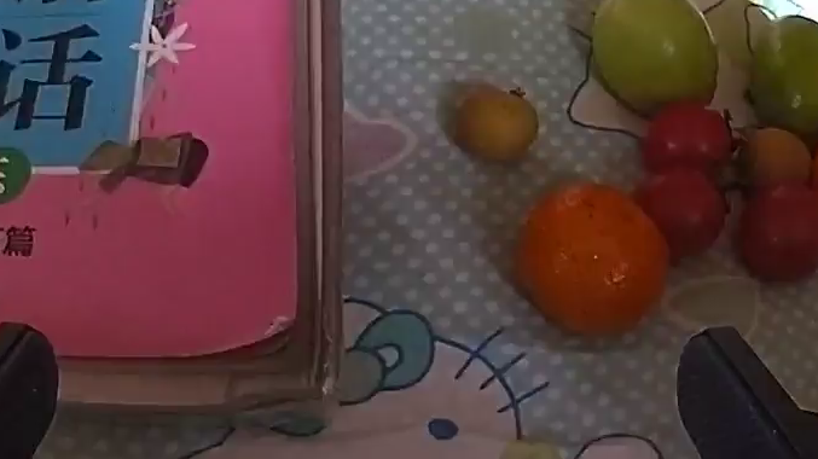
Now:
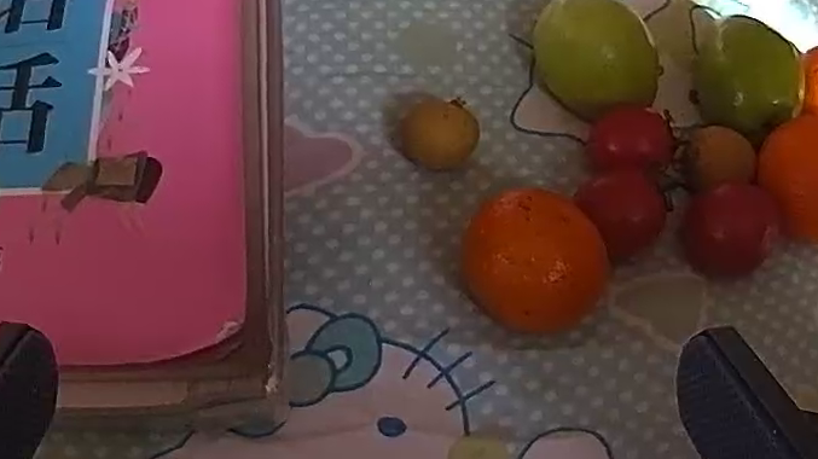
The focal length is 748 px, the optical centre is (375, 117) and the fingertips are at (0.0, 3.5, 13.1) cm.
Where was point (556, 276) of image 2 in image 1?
[620, 276]
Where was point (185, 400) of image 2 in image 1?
[224, 397]
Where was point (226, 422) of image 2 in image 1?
[268, 420]
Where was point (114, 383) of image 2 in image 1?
[149, 376]
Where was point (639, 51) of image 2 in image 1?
[700, 46]
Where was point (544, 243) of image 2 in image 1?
[607, 241]
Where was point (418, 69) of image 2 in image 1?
[474, 56]
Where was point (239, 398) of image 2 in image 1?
[283, 396]
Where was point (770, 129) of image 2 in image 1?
out of view
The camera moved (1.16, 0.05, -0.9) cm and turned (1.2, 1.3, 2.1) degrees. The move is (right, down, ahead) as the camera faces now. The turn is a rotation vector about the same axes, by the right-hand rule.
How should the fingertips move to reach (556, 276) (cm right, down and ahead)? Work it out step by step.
Match in image 1: (620, 276)
Lens distortion: too large to triangulate
Depth ≈ 19.1 cm
Right of the camera ≈ 4.8 cm
Down from the camera ≈ 4.2 cm
Offset = (right, down, depth) − fingertips = (4.8, 4.2, 19.1) − (0.0, 3.5, 13.1) = (4.8, 0.7, 6.0) cm
Would the fingertips close on that exact spot? no
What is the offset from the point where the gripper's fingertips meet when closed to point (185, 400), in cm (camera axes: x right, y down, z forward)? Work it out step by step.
Match in image 1: (224, 397)
Lens distortion: too large to triangulate
Depth ≈ 16.0 cm
Right of the camera ≈ -4.4 cm
Down from the camera ≈ 6.5 cm
Offset = (right, down, depth) − fingertips = (-4.4, 6.5, 16.0) − (0.0, 3.5, 13.1) = (-4.4, 3.0, 2.9) cm
Would the fingertips close on that exact spot? no
